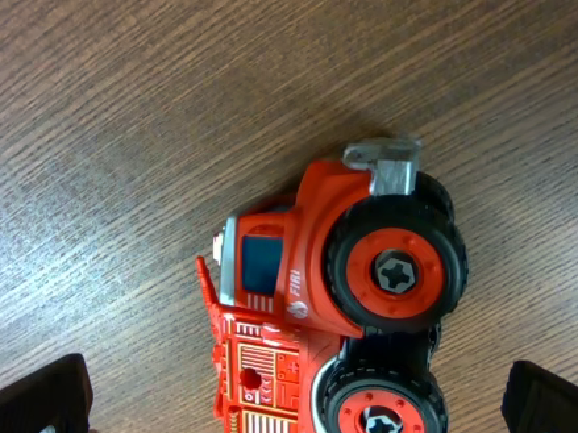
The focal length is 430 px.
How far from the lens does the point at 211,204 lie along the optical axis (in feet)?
0.536

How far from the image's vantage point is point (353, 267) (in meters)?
0.101

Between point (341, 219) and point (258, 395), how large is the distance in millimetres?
63

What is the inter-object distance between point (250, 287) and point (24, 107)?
0.368 feet

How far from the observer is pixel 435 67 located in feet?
0.476

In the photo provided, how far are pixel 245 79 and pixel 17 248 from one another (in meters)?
0.114

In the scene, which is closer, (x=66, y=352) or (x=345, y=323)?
(x=345, y=323)

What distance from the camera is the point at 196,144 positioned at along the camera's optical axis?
0.518 feet

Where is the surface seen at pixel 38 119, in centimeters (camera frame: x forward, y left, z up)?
(16.1, 9.3, 3.6)

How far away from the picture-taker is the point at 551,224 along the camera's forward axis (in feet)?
0.510

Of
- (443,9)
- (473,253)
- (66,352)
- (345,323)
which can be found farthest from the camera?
(66,352)

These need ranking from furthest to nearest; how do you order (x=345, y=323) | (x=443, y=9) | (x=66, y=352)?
(x=66, y=352), (x=443, y=9), (x=345, y=323)

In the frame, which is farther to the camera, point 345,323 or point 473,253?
point 473,253

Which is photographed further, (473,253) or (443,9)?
(473,253)

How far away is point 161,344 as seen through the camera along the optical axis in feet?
0.592

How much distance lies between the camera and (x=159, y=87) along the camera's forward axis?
15.4cm

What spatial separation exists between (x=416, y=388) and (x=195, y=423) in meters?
0.121

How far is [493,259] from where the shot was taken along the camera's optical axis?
161 millimetres

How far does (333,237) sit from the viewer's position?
0.342 feet

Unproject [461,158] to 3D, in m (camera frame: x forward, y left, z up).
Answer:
(0.152, -0.062, 0.021)

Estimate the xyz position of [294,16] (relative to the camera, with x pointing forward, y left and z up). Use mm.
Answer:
(144, -2, 68)

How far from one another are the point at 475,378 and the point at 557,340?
36 millimetres

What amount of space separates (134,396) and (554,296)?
180 mm
